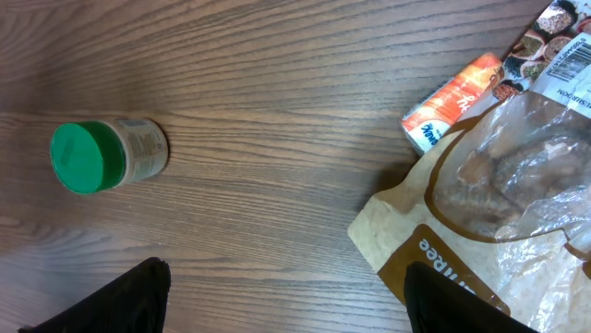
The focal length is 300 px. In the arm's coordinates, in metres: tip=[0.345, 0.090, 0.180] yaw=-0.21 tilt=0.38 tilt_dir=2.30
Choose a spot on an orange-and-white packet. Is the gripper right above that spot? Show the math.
Orange-and-white packet: pixel (431, 117)
Going straight down, the gripper lands at: (357, 163)
Error right in the picture ≈ 0.055 m
Error up in the picture ≈ 0.043 m
Picture right, in the arm's axes = (cos(yaw), sin(yaw)) = (cos(-0.21), sin(-0.21)) = (0.978, -0.208)
Picture up, in the arm's axes = (-sin(yaw), cos(yaw)) = (0.208, 0.978)
Move = error right * picture right + error up * picture up = 0.055 * (0.978, -0.208) + 0.043 * (0.208, 0.978) = (0.063, 0.031) m
New position = tip + move = (0.345, 0.090) + (0.063, 0.031) = (0.408, 0.121) m
Distance to move = sqrt(0.063^2 + 0.031^2) = 0.070 m
Lined up (within 0.02 m)? 0.070 >= 0.02, so no
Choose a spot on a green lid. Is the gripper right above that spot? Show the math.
Green lid: pixel (87, 148)
Going straight down, the gripper lands at: (357, 163)
Error right in the picture ≈ -0.225 m
Error up in the picture ≈ 0.013 m
Picture right, in the arm's axes = (cos(yaw), sin(yaw)) = (cos(-0.21), sin(-0.21)) = (0.978, -0.208)
Picture up, in the arm's axes = (-sin(yaw), cos(yaw)) = (0.208, 0.978)
Move = error right * picture right + error up * picture up = -0.225 * (0.978, -0.208) + 0.013 * (0.208, 0.978) = (-0.217, 0.060) m
New position = tip + move = (0.345, 0.090) + (-0.217, 0.060) = (0.128, 0.150) m
Distance to move = sqrt((-0.217)^2 + 0.060^2) = 0.225 m
Lined up (within 0.02 m)? 0.225 >= 0.02, so no
